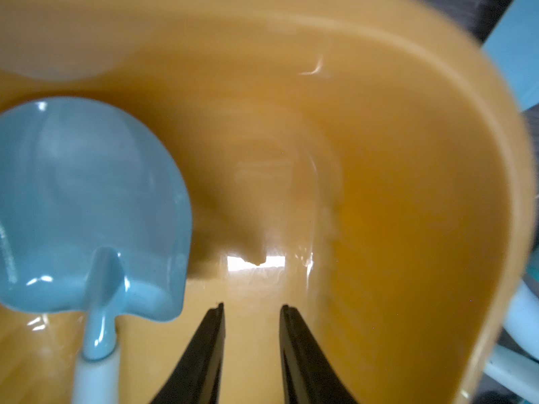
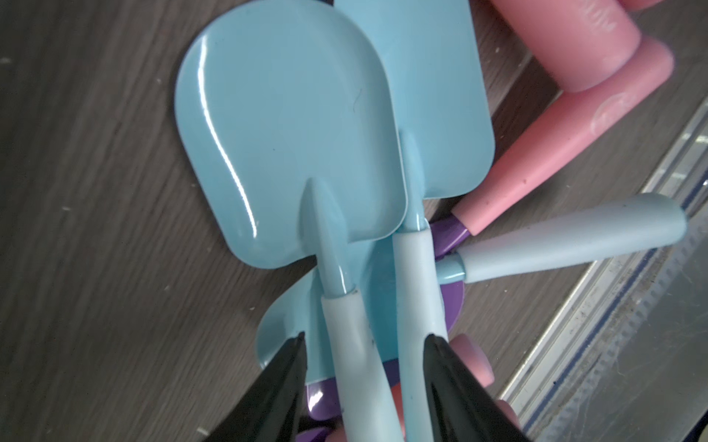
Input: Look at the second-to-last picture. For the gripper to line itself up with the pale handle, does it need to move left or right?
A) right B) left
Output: B)
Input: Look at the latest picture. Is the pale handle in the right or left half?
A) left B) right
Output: B)
